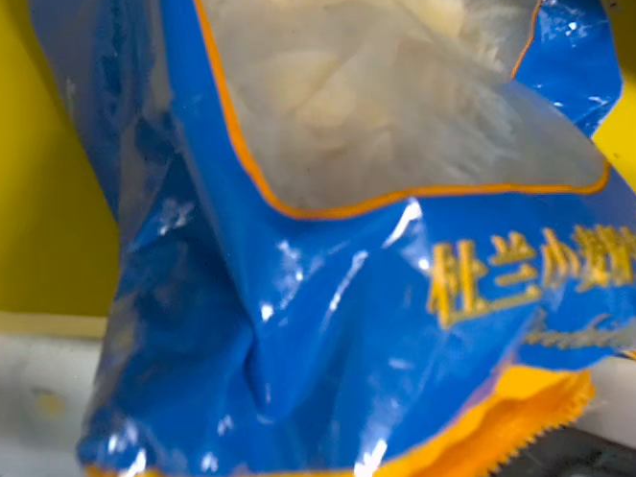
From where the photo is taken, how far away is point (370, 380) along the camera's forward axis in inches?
3.36

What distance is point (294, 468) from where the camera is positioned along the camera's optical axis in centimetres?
7.9

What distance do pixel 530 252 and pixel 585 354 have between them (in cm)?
2.9

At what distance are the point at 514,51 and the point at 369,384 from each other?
0.111 metres

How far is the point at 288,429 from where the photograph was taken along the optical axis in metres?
0.081

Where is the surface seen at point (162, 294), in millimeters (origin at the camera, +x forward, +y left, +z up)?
(86, 22, -8)

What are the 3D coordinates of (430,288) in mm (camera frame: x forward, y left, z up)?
(92, -14, -7)

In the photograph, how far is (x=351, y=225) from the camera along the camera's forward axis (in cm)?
8.9

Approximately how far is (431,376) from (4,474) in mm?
86

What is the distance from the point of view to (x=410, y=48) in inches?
4.98

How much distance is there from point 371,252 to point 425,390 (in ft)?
0.062

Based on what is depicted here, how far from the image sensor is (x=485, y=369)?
0.100 m

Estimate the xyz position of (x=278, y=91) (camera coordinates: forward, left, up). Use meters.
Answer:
(0.099, 0.007, 0.020)

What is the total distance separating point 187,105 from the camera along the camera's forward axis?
8.8 cm

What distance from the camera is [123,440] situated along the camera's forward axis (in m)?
0.072

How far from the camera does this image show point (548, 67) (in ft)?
0.586

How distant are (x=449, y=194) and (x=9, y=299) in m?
0.086
